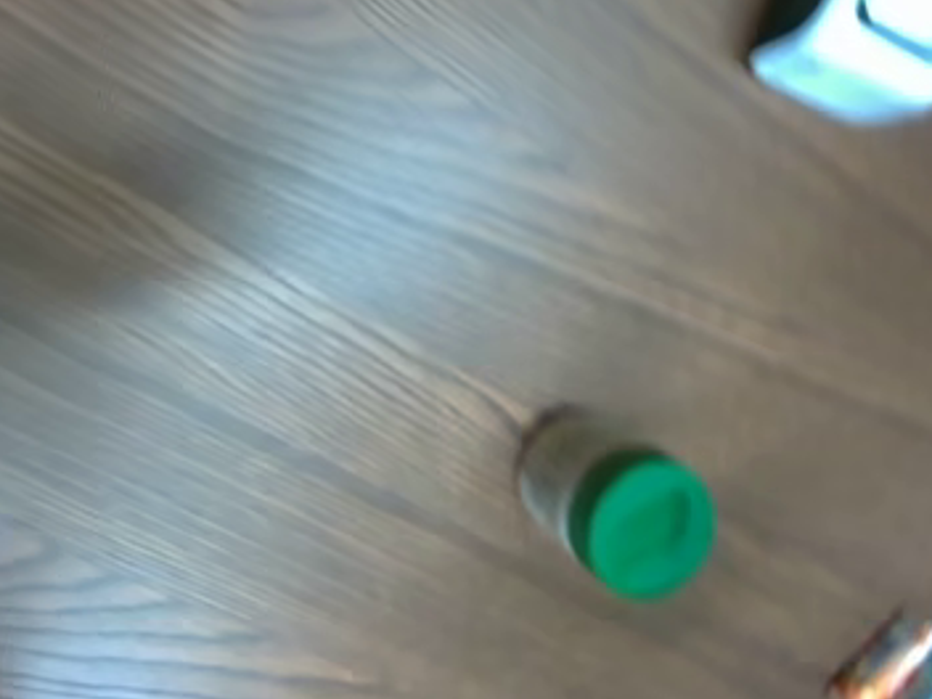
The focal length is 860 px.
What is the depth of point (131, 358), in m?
0.40
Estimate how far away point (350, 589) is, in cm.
44.3
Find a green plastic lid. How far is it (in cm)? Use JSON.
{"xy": [644, 528], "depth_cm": 39.2}
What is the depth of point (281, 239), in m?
0.41
